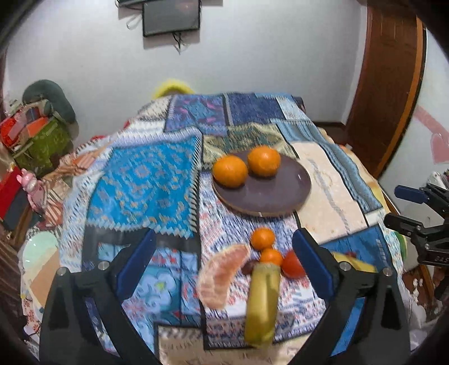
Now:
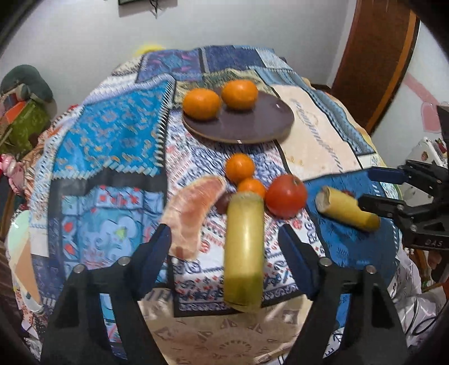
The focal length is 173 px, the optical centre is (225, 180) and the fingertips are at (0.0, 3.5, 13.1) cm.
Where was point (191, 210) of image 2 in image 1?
[222, 274]
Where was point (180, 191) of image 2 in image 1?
[213, 257]
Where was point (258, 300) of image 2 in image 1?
[270, 338]
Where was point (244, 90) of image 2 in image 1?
[268, 160]
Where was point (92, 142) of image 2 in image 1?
[127, 197]
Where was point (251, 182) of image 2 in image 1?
[271, 252]
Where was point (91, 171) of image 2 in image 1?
[128, 225]
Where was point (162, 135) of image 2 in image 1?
[195, 201]
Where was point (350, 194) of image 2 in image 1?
[352, 255]
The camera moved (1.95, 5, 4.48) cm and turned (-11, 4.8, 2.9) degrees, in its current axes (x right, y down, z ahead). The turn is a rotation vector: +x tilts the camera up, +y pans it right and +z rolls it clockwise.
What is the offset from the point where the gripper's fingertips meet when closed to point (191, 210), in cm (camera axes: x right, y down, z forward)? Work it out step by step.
In image 1: (222, 274)
Lens distortion: too large to triangulate
Estimated depth: about 17.5 cm
Right of the camera = (x - centre x) * depth / focal length = (191 - 225) * 17.5 / 173 = -3.4 cm
Down from the camera = (y - centre y) * depth / focal length = (210 - 180) * 17.5 / 173 = 3.0 cm
From the fingertips = (right, down, depth) - fingertips = (-3.4, 3.0, 17.5) - (0.0, 3.5, 13.1) = (-3.4, -0.5, 4.4) cm
Between the fingers? no
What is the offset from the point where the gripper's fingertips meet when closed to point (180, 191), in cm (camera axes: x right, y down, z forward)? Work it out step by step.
In image 1: (213, 257)
Lens distortion: too large to triangulate
Estimated depth: about 18.4 cm
Right of the camera = (x - centre x) * depth / focal length = (180 - 225) * 18.4 / 173 = -4.8 cm
Down from the camera = (y - centre y) * depth / focal length = (191 - 180) * 18.4 / 173 = 1.2 cm
From the fingertips = (right, down, depth) - fingertips = (-4.8, 1.2, 18.4) - (0.0, 3.5, 13.1) = (-4.8, -2.3, 5.3) cm
Between the fingers? no
